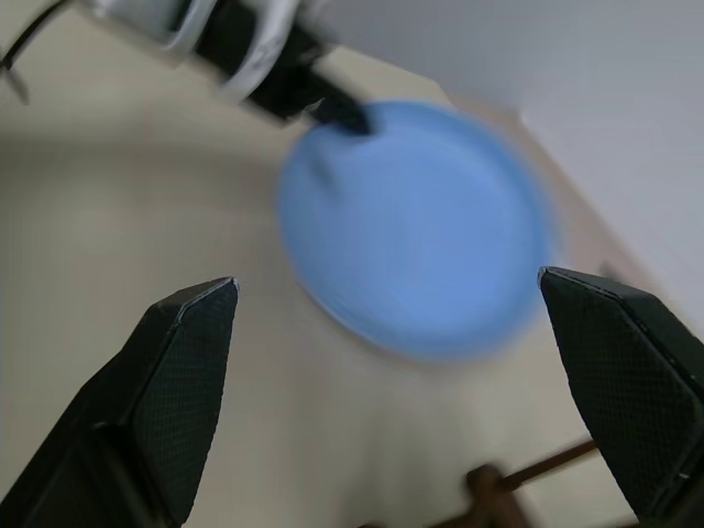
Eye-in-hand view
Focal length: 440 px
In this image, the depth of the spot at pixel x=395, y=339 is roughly 26 cm.
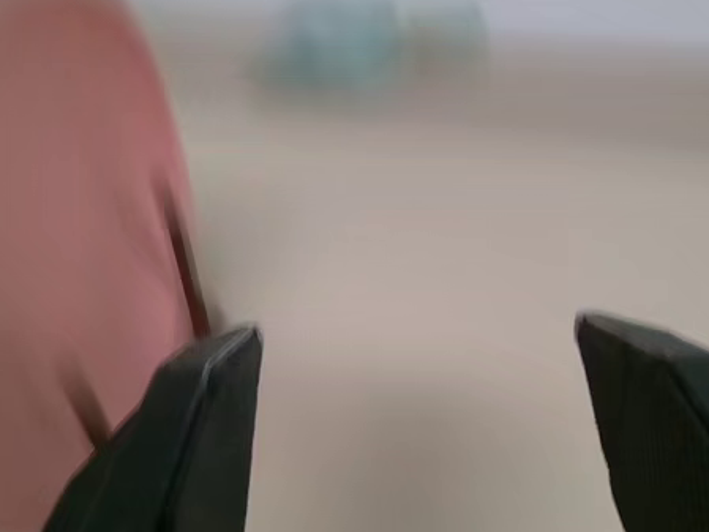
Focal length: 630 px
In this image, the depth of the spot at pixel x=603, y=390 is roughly 9 cm.
